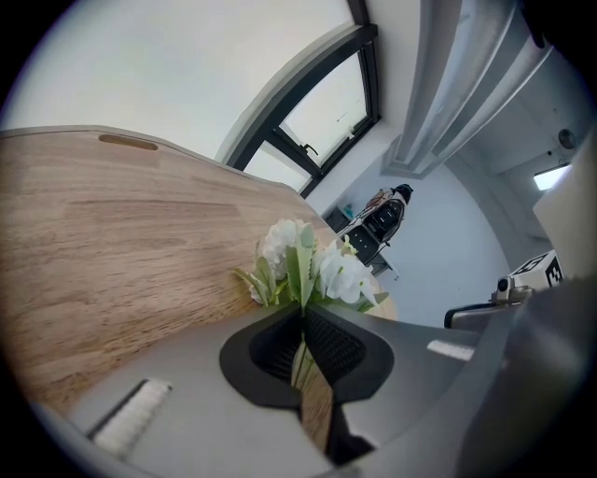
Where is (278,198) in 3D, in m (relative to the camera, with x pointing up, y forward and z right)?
(0.120, 0.448, -0.070)

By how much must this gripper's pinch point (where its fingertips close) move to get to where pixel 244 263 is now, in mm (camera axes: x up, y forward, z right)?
(17, 60, -78)

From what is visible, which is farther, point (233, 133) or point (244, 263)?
point (233, 133)

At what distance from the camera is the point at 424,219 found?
174.7 centimetres

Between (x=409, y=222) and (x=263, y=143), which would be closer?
(x=263, y=143)

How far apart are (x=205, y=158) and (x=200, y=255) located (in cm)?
29.0

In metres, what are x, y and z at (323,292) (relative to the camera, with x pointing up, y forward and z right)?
(-0.044, 0.103, 0.018)

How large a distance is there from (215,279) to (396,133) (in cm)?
171.2

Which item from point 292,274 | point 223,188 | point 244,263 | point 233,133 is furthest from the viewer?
point 233,133

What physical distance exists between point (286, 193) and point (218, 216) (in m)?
0.404

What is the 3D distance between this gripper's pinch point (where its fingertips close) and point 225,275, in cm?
9.3

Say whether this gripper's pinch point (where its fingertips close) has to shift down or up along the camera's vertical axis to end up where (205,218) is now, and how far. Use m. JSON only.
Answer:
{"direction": "up", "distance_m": 0.075}

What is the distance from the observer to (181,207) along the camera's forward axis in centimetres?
15.0

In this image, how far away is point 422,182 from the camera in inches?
67.64

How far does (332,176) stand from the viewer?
4.403ft

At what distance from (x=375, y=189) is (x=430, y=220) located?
3.321 feet

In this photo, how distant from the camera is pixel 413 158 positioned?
1509 mm

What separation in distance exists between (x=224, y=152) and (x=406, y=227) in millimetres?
2424

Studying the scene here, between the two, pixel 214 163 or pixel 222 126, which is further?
pixel 222 126

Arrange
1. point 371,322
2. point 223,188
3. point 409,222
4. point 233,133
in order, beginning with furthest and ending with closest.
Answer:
point 409,222 > point 233,133 > point 223,188 > point 371,322

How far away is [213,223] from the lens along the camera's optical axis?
0.576 feet

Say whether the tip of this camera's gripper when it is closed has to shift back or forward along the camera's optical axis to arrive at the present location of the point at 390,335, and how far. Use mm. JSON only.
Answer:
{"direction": "back", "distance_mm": 58}

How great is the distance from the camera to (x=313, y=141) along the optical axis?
0.992m

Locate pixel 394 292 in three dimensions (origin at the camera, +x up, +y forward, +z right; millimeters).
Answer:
(-898, 1859, 1460)

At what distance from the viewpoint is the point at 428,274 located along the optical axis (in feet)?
5.456

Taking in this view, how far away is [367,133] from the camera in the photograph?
1.147 meters

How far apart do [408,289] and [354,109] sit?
241.8 centimetres
